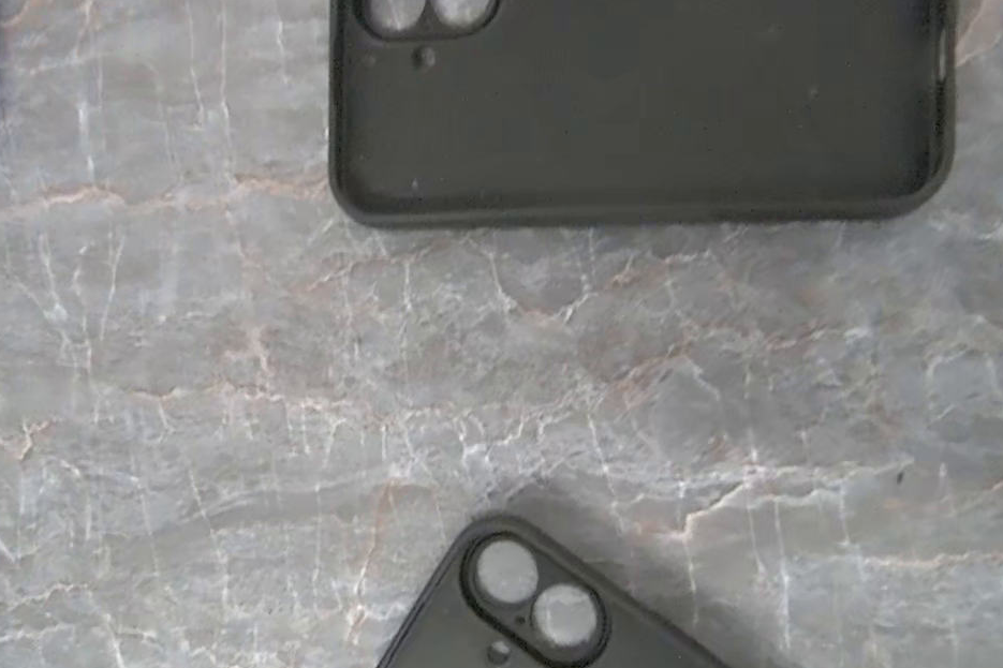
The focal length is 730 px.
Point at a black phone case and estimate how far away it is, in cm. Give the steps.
Pixel: (708, 61)
Edge pixels: (332, 58), (952, 47)
Span in the image = sqrt((952 - 332)^2 + (58 - 47)^2) = 620 px
True span: about 15.2 cm
Distance = focal length * true span / span in the image = 730 * 15.2 / 620 = 17.9 cm
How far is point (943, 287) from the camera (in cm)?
17.3
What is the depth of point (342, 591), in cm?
19.5
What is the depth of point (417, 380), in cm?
19.4
